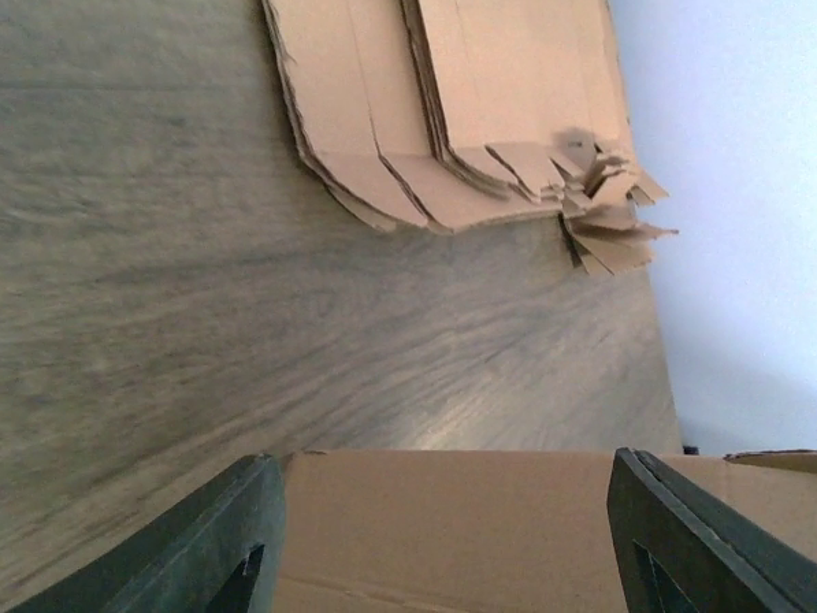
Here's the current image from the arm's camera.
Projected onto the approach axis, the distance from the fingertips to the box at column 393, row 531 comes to 6.0 centimetres.
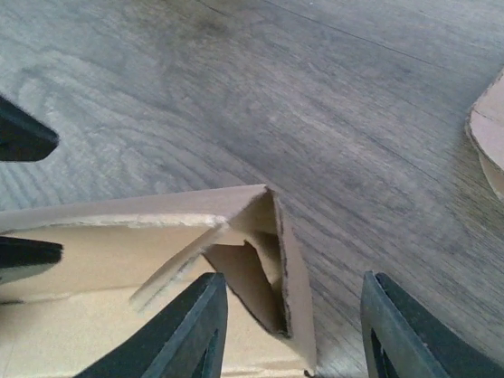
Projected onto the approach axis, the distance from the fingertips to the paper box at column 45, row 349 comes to 6.7 centimetres.
